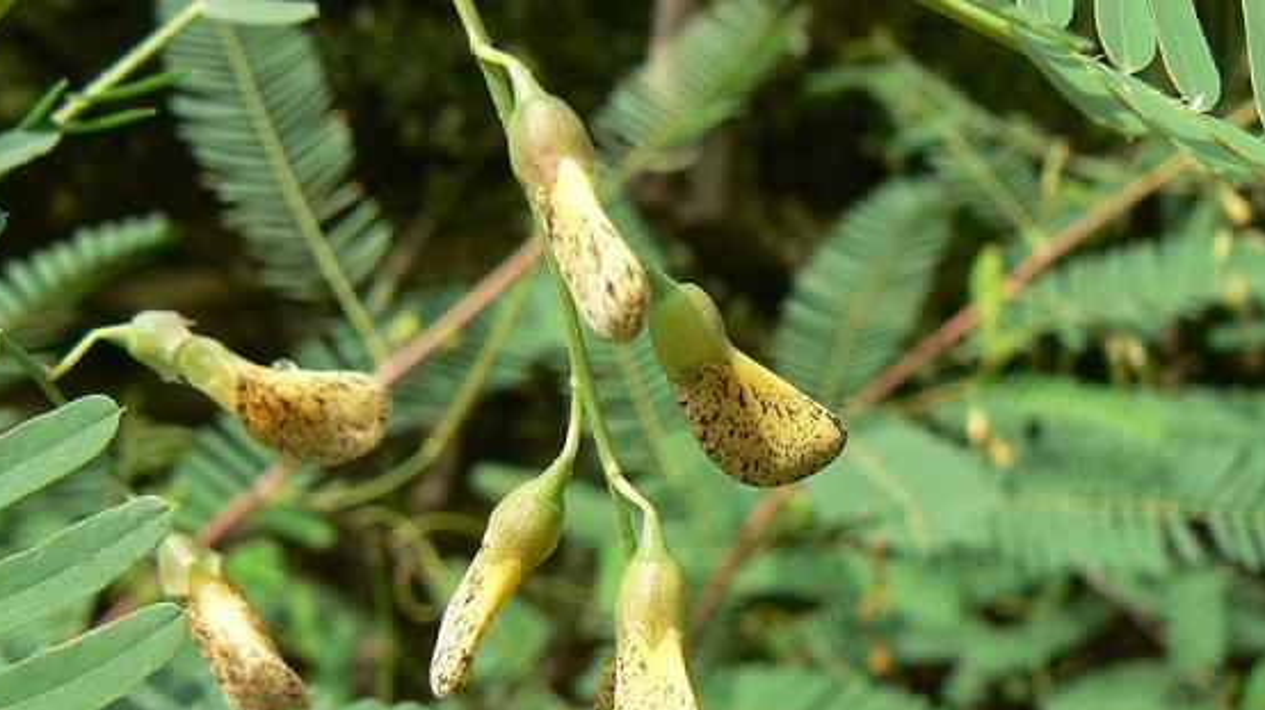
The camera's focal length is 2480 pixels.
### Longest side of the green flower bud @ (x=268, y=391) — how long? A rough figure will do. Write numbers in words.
twenty millimetres

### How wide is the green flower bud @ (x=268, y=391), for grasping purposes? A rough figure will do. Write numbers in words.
five millimetres

